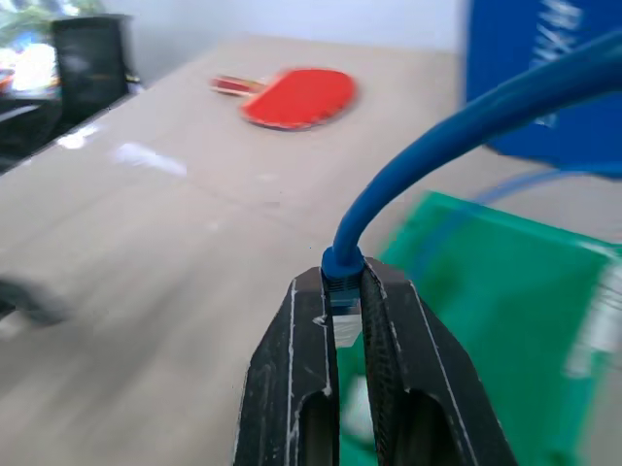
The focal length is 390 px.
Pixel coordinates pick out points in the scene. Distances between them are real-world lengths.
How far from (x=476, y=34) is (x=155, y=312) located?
36.2cm

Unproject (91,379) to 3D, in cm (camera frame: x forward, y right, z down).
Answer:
(29.7, -16.7, 11.5)

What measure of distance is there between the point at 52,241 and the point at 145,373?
24.0 cm

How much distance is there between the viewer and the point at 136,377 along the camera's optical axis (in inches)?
11.46

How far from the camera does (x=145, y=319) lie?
327mm

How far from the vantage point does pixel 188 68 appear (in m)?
0.726

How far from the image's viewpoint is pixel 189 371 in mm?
285

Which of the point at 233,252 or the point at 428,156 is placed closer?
the point at 428,156

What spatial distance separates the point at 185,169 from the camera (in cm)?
48.1

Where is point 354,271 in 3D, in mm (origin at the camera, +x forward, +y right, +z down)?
(89, 11, 9)

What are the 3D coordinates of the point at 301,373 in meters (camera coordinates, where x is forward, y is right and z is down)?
(0.060, -0.001, 0.022)

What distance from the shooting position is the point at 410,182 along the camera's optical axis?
68mm

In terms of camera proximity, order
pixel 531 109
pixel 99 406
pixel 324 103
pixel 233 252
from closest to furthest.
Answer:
pixel 531 109, pixel 99 406, pixel 233 252, pixel 324 103

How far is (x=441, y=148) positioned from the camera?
63mm

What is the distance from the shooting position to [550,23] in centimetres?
28.4

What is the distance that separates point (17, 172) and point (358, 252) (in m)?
0.667

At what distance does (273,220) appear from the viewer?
1.247ft

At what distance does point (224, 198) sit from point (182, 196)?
2.22 inches

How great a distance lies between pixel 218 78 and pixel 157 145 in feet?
0.618

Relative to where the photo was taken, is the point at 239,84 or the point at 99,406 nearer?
the point at 99,406

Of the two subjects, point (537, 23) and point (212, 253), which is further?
point (212, 253)

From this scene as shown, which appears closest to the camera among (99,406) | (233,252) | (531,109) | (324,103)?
(531,109)

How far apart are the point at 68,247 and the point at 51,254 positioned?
0.018m
